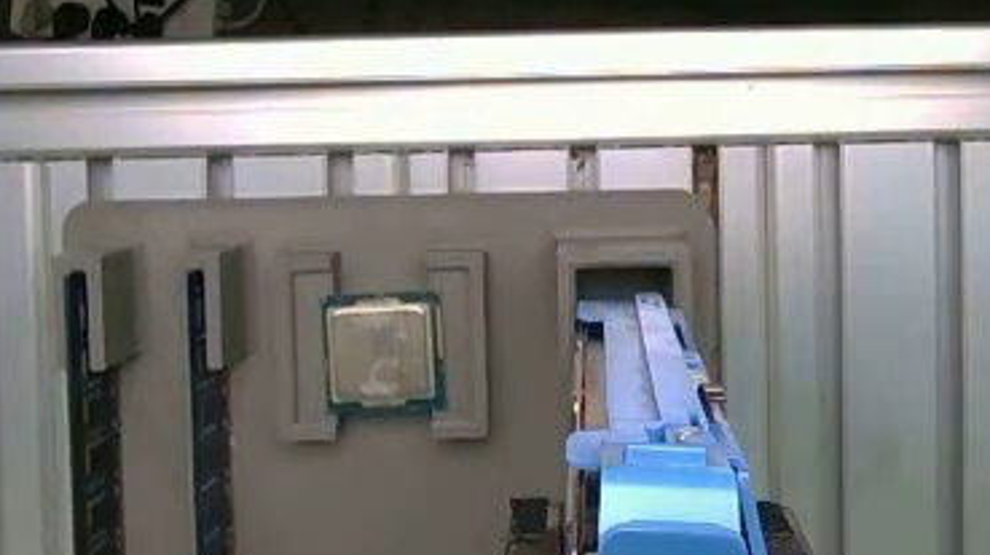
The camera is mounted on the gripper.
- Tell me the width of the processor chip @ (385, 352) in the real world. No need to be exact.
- 4 centimeters
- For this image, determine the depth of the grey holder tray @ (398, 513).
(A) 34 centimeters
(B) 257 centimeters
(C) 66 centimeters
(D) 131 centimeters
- (A) 34 centimeters
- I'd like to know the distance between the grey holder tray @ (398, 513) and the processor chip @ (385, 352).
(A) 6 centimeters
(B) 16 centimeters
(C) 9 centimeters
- (A) 6 centimeters
